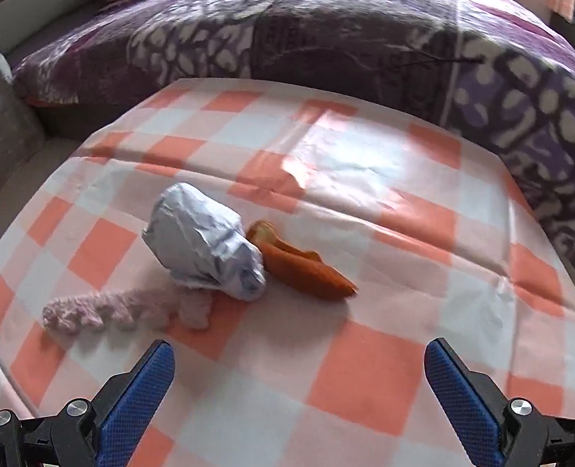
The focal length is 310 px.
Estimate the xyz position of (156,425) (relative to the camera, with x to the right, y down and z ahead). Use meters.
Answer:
(-0.080, 0.111, 0.146)

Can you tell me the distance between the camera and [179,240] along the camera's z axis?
17.3cm

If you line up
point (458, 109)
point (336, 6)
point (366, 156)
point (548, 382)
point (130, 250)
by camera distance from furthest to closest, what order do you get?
point (336, 6) → point (458, 109) → point (366, 156) → point (130, 250) → point (548, 382)

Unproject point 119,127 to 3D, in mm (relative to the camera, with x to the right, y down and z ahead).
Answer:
(-214, -138, 339)

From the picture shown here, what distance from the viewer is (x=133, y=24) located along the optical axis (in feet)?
1.569

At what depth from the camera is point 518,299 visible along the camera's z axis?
0.168 metres

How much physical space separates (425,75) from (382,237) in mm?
226

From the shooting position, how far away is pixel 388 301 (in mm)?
177

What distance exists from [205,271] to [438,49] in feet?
1.094

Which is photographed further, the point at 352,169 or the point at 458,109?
the point at 458,109

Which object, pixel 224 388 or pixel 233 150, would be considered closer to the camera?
pixel 224 388

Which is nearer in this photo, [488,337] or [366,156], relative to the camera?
[488,337]

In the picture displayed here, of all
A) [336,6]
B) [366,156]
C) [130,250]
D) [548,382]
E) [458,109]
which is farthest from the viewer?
[336,6]

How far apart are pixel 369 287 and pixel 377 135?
0.159m

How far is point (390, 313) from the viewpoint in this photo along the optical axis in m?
0.173

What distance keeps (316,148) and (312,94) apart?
11.1 cm

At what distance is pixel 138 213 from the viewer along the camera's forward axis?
0.800 feet

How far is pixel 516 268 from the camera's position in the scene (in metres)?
0.184

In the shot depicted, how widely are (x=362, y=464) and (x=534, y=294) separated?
0.558 feet

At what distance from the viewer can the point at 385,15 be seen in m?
0.293

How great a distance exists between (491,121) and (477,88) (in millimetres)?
41

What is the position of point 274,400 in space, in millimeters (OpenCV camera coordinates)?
(-8, 91, 152)

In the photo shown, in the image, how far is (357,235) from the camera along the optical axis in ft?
0.666
